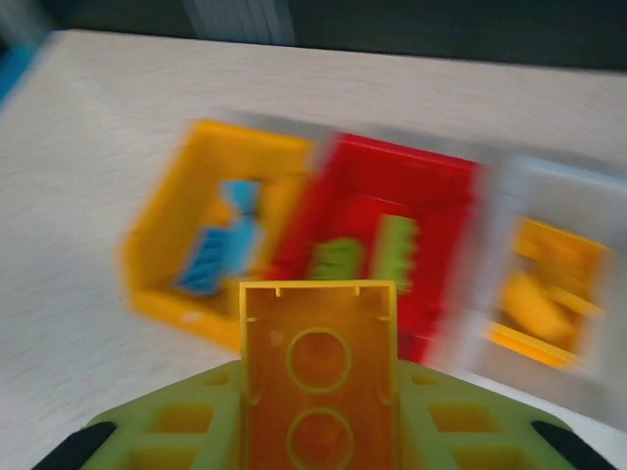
Question: Which one is less deep in the scene, the yellow container located at <157, 265> or the white container located at <499, 225>?
Answer: the white container

Question: Could you work out the distance between the white container located at <499, 225> and the yellow container located at <157, 265>?
Answer: about 11.0 inches

Question: How far from the camera would you say the yellow lego located at <318, 367> is?
Answer: about 3.0 inches

Question: Can you tell how far the spot at <474, 423> is from the camera?
Answer: about 2.8 inches

Question: Is the red container located at <402, 162> located more distant from the camera compared to the spot at <467, 344>?
Answer: yes

Question: the camera and the spot at <559, 370> less than 20 inches apart?
Answer: yes

